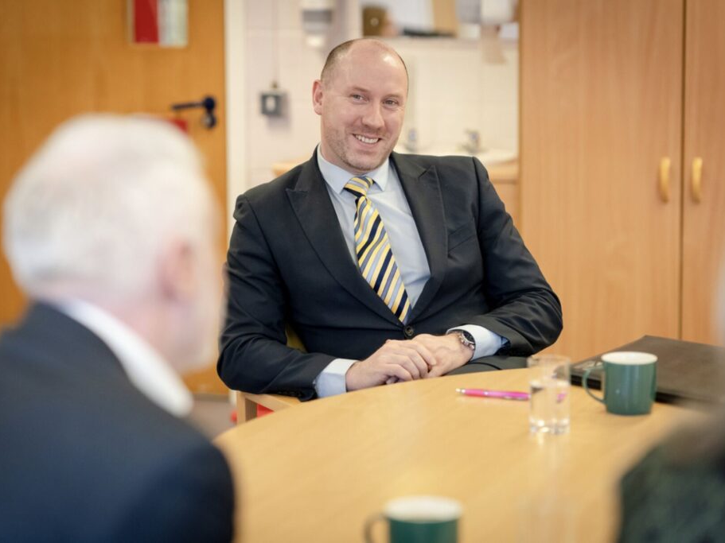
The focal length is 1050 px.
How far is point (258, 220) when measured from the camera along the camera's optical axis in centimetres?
250

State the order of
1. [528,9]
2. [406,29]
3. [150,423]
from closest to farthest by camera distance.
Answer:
1. [150,423]
2. [528,9]
3. [406,29]

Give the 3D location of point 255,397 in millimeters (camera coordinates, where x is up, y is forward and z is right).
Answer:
(-274, 2277, -232)

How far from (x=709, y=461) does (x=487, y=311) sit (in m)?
1.74

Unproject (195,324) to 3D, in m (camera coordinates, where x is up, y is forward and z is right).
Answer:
(-0.06, 1.11, -0.18)

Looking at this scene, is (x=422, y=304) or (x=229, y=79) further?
(x=229, y=79)

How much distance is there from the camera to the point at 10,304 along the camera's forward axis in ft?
15.2

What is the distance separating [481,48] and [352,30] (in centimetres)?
52

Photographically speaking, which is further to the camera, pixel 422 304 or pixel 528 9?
pixel 528 9

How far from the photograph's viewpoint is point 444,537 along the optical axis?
3.53ft

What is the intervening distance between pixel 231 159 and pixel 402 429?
112 inches

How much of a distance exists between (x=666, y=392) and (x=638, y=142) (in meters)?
1.78

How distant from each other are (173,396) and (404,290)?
4.77 ft

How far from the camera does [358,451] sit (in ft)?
5.12

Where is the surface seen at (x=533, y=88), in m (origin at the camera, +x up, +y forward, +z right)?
(0.60, 3.46, 0.56)

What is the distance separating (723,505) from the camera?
886 mm

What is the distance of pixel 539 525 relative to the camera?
126 centimetres

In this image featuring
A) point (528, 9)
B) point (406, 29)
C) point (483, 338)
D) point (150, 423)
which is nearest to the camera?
point (150, 423)

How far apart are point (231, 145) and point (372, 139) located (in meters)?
1.88

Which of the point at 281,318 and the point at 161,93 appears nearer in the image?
the point at 281,318

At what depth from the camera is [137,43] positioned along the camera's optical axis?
14.3 feet

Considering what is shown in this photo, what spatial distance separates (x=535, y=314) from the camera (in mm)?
2513

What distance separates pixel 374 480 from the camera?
1.44 m
